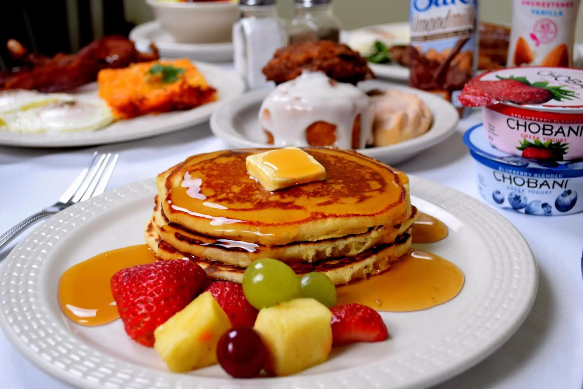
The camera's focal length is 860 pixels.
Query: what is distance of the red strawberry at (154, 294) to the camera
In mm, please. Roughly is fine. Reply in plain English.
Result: I'd estimate 380 millimetres.
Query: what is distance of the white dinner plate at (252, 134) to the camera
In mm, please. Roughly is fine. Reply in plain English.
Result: I'd estimate 619 millimetres.
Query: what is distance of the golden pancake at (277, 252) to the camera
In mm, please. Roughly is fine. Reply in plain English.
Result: I'd estimate 408 millimetres.
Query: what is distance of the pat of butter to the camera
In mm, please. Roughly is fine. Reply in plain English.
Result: I'd estimate 439 millimetres.
